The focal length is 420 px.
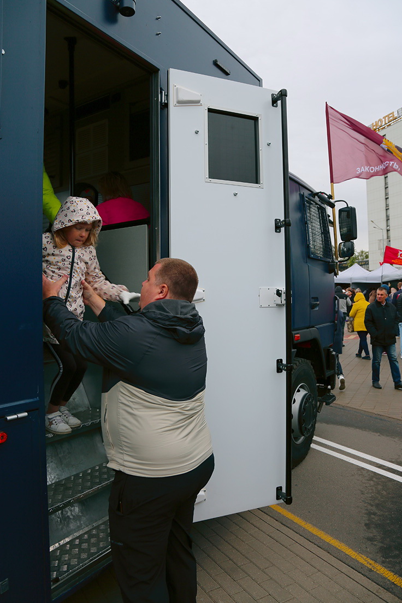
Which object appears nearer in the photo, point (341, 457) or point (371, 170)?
point (341, 457)

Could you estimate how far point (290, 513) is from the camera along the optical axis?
3587 mm

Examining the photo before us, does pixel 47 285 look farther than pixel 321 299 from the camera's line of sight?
No

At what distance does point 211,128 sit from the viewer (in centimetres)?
271

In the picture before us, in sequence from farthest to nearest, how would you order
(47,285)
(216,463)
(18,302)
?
(216,463) → (47,285) → (18,302)

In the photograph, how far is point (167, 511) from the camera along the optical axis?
1849 millimetres

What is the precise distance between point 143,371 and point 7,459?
632 millimetres

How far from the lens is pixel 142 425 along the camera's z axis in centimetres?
181

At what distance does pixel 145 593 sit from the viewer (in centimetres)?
181

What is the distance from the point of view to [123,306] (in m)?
2.83

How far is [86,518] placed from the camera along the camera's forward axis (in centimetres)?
246

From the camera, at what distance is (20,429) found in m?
1.74

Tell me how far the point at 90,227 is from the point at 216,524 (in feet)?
8.23

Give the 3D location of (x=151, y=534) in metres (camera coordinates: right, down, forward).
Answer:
(-0.21, 0.99, 1.81)

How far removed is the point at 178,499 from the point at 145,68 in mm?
2371

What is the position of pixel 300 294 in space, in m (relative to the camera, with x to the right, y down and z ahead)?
(0.99, -0.08, 4.20)

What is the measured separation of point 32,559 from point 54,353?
111 centimetres

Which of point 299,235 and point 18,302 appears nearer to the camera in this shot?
point 18,302

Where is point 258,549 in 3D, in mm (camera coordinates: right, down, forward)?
(408, 1776, 3067)

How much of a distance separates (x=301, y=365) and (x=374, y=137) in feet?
18.8

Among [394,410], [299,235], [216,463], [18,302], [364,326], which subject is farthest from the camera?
[364,326]

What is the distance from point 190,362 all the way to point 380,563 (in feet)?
7.25

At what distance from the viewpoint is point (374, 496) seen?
389cm
